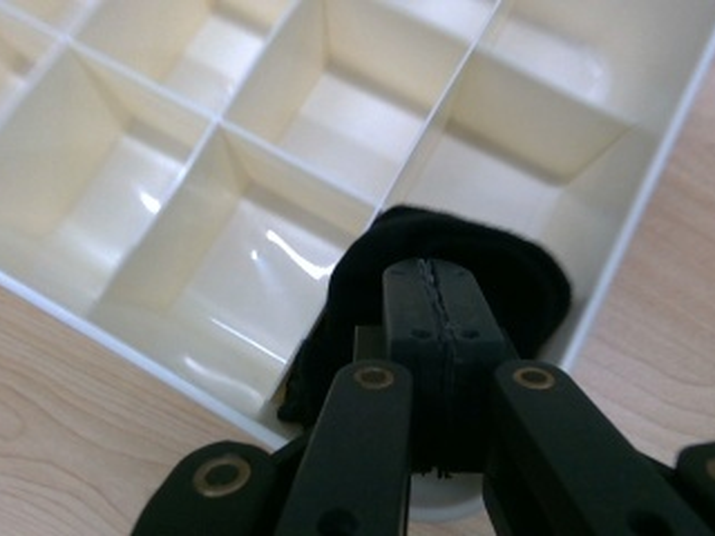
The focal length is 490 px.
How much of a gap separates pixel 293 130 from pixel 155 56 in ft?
0.20

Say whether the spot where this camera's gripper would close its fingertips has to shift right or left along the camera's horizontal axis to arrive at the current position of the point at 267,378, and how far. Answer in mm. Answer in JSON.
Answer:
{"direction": "left", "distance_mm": 47}

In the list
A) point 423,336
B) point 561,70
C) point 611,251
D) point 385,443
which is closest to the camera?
point 385,443

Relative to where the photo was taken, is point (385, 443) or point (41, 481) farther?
point (41, 481)

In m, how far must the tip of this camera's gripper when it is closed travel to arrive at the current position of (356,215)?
0.06

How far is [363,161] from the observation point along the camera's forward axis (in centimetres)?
19.7

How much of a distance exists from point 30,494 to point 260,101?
0.529ft

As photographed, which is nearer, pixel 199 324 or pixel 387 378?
pixel 387 378

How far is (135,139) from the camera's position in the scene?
20.1cm

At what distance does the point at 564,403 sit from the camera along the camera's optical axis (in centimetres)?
6.4

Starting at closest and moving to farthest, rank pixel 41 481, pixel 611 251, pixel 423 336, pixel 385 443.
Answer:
pixel 385 443
pixel 423 336
pixel 611 251
pixel 41 481

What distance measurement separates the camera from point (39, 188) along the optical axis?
17.7cm

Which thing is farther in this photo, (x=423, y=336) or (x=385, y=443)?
(x=423, y=336)

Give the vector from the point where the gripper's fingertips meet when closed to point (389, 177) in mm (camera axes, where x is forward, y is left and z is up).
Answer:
(83, 1, 45)

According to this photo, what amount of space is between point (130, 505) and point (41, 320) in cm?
7.7

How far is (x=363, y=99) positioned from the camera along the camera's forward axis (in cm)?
20.2

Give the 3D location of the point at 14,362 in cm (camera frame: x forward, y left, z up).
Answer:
(18.6, 12.8, -3.5)

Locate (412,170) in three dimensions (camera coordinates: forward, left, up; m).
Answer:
(0.174, -0.020, 0.035)

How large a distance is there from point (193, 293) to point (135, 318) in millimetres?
40

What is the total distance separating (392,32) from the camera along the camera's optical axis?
0.17m

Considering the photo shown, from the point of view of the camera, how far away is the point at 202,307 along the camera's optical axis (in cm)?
18.6

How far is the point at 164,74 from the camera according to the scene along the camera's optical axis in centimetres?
20.5

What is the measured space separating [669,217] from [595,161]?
49 millimetres

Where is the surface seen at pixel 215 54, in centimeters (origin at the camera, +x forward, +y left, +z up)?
(20.8, 6.0, 9.0)

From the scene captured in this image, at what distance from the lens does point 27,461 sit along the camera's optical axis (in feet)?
0.59

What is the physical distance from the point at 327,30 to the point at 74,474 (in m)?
0.19

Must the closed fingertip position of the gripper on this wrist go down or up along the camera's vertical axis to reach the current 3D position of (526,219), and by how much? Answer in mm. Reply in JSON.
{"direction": "up", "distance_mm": 28}
